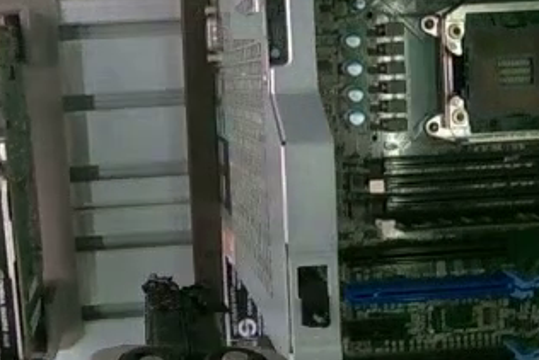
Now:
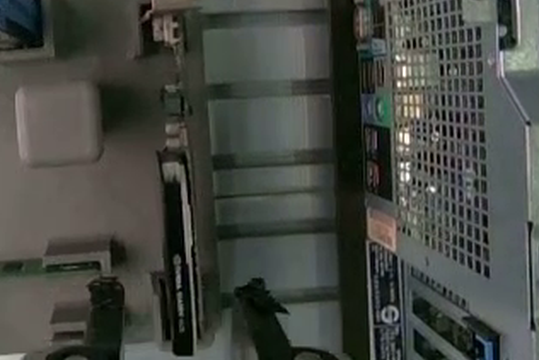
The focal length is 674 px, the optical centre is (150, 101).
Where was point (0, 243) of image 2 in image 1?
out of view
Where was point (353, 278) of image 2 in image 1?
[210, 291]
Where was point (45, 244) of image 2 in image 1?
out of view
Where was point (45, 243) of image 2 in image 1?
out of view
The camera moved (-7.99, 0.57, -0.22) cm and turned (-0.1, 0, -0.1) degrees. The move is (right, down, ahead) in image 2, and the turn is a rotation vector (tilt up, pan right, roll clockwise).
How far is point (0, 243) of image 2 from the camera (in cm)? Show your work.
In image 1: out of view, so can't triangulate
Depth by eye ≈ 37.2 cm
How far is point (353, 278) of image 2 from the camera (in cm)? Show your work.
In image 1: (210, 291)
Lens distortion: small
Corrected for the turn = (210, 291) rotated by (0.1, 0, 0.1) degrees = (210, 290)
Parallax in x = 210 − 353 = -143 px
Pixels from centre = 210 − 150 = 60 px
Depth = (focal length × move right − pixels from centre × move ahead) / parallax = (674 × (-7.99) − 60 × (-0.22)) / (-143) = (-5385.26 − (-13.2)) / (-143) = -5372.06 / (-143) = 37.6 cm
